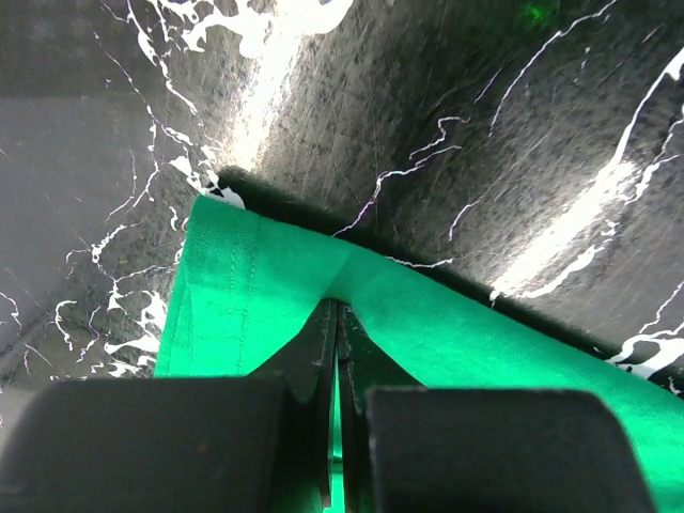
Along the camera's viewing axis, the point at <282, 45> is 4.0 inches out.
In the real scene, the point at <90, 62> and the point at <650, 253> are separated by 6.6 inches, point to point.
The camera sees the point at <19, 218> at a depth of 6.0 inches.
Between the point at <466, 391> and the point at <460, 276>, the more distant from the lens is the point at <460, 276>.
